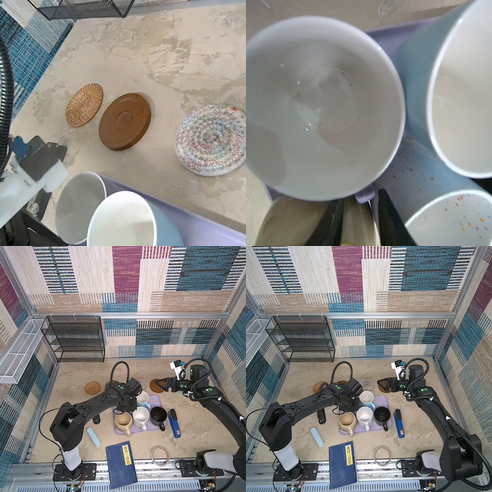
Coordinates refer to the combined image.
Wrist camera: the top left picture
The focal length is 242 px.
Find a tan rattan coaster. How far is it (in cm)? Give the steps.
Pixel: (83, 105)
Opposite edges: (68, 124), (100, 85)
Size in pixels = sqrt((100 - 68)^2 + (124 - 85)^2) = 50 px
Physical size: about 11.0 cm
Depth = focal length * physical size / size in pixels = 242 * 11.0 / 50 = 53.2 cm
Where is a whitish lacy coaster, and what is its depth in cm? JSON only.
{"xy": [214, 139], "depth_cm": 33.6}
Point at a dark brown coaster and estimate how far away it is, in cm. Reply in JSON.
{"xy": [124, 121], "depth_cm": 45.4}
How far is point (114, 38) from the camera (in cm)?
61.5
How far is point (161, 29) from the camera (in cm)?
51.9
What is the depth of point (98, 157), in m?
0.458
